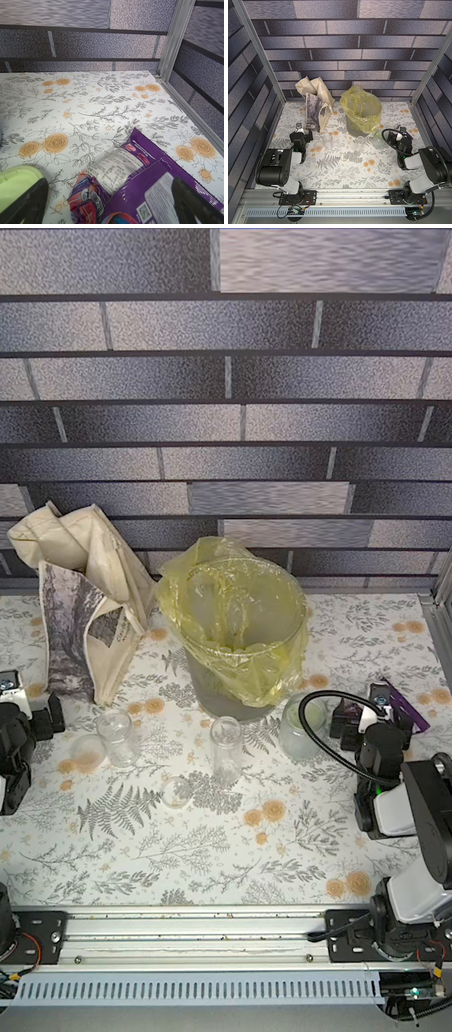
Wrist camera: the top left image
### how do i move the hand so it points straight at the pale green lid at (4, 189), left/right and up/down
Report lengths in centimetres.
Left 12.7 centimeters; down 5.9 centimeters.

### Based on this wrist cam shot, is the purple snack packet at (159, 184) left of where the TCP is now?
No.

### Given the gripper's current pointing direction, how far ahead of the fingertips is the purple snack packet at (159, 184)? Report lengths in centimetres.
3.1 centimeters.

